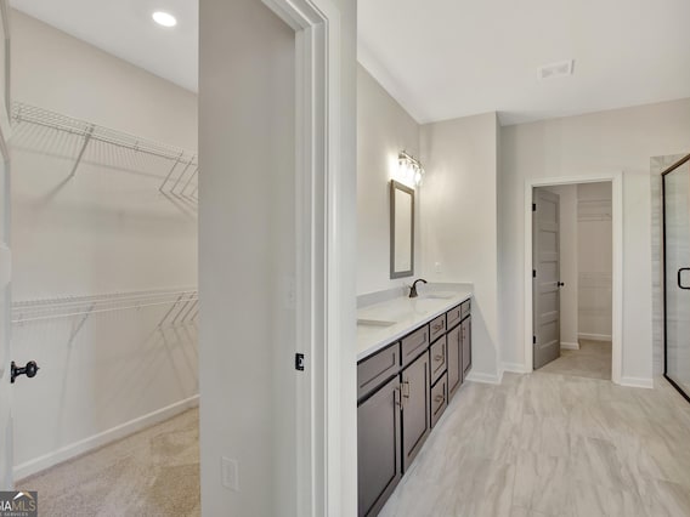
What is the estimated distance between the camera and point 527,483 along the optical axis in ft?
6.76

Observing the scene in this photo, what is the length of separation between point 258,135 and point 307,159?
31 centimetres

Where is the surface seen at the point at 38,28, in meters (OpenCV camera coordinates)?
(-1.77, -1.33, 2.18)

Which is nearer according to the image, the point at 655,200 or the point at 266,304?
the point at 266,304

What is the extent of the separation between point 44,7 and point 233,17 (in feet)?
4.49

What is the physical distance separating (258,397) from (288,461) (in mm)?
253

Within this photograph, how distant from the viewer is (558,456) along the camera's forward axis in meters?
2.33

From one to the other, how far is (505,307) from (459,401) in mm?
1341

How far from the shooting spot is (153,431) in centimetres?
269

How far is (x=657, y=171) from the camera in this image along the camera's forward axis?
3544 mm

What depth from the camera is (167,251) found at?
9.71ft

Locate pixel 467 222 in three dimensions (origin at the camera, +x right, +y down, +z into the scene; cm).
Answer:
(127, -37, 387)

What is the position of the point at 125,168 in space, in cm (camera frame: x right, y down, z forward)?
(-155, -64, 266)

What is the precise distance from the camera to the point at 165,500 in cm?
191

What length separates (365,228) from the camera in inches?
114

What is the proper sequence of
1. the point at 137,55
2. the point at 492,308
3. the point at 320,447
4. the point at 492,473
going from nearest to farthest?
1. the point at 320,447
2. the point at 492,473
3. the point at 137,55
4. the point at 492,308

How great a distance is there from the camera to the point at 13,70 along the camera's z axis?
82.5 inches

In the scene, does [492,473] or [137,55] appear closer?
[492,473]

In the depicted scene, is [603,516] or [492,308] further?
[492,308]

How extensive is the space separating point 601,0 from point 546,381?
3.20 meters

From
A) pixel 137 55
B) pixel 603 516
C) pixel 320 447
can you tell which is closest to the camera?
pixel 320 447

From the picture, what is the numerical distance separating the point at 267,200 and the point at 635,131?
13.0 ft

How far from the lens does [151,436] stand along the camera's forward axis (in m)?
2.61
